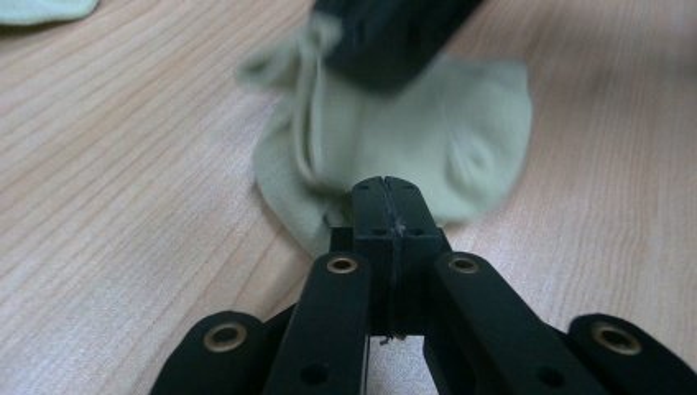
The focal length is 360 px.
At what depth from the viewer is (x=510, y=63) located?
16.4cm

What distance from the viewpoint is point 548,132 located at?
0.486 feet

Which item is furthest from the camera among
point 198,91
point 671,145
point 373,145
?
point 671,145

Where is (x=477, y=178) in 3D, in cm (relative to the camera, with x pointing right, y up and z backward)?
(4.1, 0.6, -11.5)

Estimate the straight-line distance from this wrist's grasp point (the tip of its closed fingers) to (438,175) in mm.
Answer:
24

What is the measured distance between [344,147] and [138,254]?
65mm

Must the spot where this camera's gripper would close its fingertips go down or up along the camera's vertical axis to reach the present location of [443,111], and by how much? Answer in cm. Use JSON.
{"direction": "up", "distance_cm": 3.9}

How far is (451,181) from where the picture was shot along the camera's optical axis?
113 mm

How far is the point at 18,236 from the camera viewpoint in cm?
9.7

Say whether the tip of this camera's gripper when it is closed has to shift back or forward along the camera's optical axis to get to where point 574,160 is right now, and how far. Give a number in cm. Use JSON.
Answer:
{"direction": "forward", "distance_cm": 2.9}

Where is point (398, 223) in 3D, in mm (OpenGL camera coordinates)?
(11, -6, -80)

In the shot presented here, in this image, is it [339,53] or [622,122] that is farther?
[622,122]

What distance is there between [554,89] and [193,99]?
0.155m

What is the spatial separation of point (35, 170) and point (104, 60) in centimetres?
5.0

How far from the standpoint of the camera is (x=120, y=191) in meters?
0.108

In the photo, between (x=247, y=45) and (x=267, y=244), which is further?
(x=247, y=45)

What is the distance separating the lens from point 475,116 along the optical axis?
0.132 m

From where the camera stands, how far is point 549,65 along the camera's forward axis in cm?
17.2

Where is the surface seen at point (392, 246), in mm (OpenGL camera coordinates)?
(9, -10, -74)

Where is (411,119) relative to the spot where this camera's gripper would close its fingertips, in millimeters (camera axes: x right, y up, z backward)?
(12, 34, -6)

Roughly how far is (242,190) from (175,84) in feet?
0.171

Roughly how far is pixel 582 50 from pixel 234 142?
0.590ft

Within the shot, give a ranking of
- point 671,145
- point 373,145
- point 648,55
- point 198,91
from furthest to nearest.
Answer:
point 648,55 > point 671,145 > point 198,91 > point 373,145

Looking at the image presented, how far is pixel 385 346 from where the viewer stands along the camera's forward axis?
9.3cm

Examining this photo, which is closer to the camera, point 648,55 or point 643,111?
point 643,111

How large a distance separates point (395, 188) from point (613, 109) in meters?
0.134

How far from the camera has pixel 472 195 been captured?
0.112m
